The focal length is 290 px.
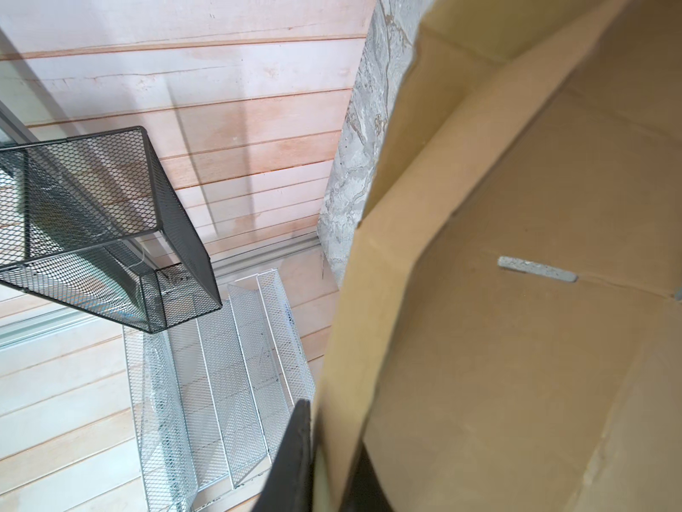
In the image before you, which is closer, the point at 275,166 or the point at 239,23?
the point at 239,23

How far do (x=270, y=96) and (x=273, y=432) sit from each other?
0.594 m

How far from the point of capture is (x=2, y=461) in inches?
19.39

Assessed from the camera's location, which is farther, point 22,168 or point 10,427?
point 10,427

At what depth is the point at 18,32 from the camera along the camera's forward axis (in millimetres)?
206

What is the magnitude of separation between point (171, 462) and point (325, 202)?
556 mm

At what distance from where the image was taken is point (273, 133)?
0.406 metres

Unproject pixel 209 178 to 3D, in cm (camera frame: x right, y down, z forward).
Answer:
(-20.8, -11.5, 43.5)

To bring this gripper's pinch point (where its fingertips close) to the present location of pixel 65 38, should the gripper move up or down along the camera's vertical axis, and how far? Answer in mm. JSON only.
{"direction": "up", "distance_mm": 222}

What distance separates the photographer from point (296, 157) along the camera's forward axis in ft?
1.541

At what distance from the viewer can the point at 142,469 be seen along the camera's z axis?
42.6cm

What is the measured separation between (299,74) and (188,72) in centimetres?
12.3

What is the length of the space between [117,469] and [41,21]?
68.3cm

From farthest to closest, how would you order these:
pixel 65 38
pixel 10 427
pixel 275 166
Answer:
pixel 10 427
pixel 275 166
pixel 65 38

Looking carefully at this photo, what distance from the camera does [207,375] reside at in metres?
0.603

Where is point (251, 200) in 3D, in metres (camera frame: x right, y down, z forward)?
(-0.171, -0.099, 0.527)

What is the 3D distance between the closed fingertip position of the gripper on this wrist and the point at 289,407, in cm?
59.8

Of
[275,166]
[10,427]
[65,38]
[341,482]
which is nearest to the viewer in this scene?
[341,482]

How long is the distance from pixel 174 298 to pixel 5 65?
1.256 feet

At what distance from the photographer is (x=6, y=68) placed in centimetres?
22.1

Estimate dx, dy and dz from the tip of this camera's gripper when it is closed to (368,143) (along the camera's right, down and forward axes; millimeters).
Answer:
(43, -189, 284)

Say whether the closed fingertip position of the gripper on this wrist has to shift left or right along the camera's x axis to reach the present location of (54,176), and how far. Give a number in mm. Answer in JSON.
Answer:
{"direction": "left", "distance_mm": 260}

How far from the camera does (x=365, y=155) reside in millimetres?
397

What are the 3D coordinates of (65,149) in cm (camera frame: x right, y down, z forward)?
(-25.2, -9.2, 24.2)

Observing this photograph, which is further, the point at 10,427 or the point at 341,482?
the point at 10,427

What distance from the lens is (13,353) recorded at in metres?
0.541

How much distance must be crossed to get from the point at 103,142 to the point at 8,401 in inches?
24.81
